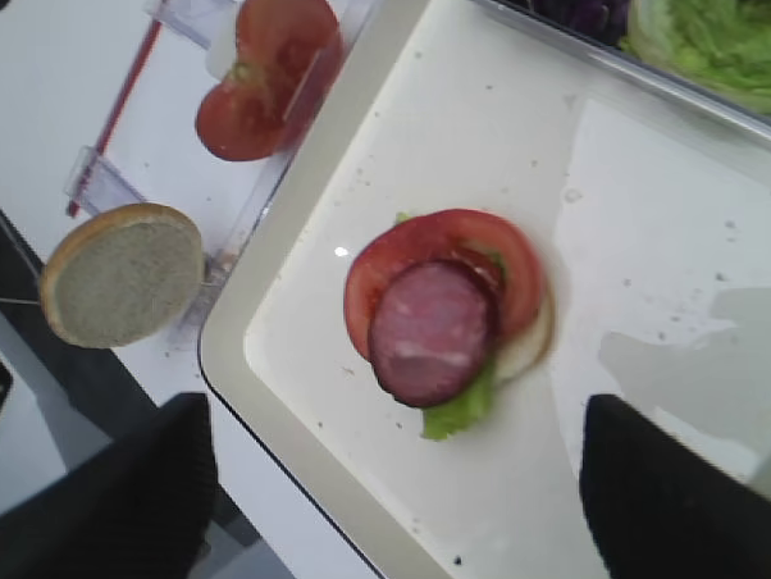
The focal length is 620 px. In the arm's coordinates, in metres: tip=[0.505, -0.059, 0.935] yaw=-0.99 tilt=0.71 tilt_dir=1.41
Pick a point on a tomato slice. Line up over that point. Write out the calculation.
Tomato slice: pixel (487, 245)
Spot straight below the gripper: (608, 377)
Error right in the picture: about -0.041 m
Error up in the picture: about 0.053 m
Picture right, in the arm's axes = (cos(yaw), sin(yaw)) = (cos(-0.99), sin(-0.99)) = (0.549, -0.836)
Picture up, in the arm's axes = (-sin(yaw), cos(yaw)) = (0.836, 0.549)
Move = error right * picture right + error up * picture up = -0.041 * (0.549, -0.836) + 0.053 * (0.836, 0.549) = (0.022, 0.063) m
New position = tip + move = (0.505, -0.059) + (0.022, 0.063) = (0.527, 0.004) m
Distance to move = sqrt(0.022^2 + 0.063^2) = 0.067 m
Lined up to begin with (within 0.02 m)? 0.067 >= 0.02, so no
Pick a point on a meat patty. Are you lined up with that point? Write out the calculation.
Meat patty: pixel (430, 333)
Spot straight below the gripper: (608, 377)
Error right in the picture: about -0.056 m
Error up in the picture: about 0.018 m
Picture right, in the arm's axes = (cos(yaw), sin(yaw)) = (cos(-0.99), sin(-0.99)) = (0.549, -0.836)
Picture up, in the arm's axes = (-sin(yaw), cos(yaw)) = (0.836, 0.549)
Move = error right * picture right + error up * picture up = -0.056 * (0.549, -0.836) + 0.018 * (0.836, 0.549) = (-0.016, 0.057) m
New position = tip + move = (0.505, -0.059) + (-0.016, 0.057) = (0.489, -0.002) m
Distance to move = sqrt((-0.016)^2 + 0.057^2) = 0.059 m
Lined up (within 0.02 m)? 0.059 >= 0.02, so no
